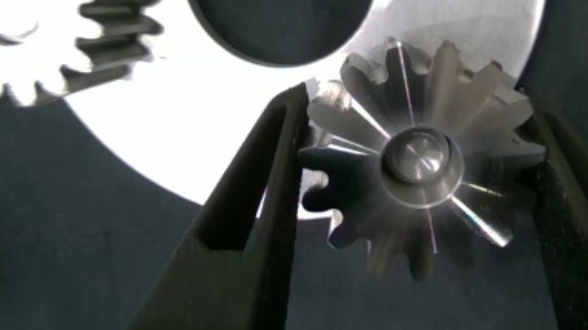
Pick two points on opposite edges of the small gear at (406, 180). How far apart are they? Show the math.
Physical size ≈ 4.7 cm
Edge pixels: (372, 268), (457, 51)
Size in the image = √((457 - 372)² + (268 - 51)²) = 233 px
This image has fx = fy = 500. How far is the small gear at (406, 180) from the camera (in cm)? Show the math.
Depth = focal length × physical size / size in the image = 500 × 4.7 / 233 = 10.1 cm
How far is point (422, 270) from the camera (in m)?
0.102
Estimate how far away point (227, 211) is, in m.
0.085
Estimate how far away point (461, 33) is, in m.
0.134
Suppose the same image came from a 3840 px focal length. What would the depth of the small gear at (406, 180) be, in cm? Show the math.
Depth = focal length × physical size / size in the image = 3840 × 4.7 / 233 = 77.5 cm
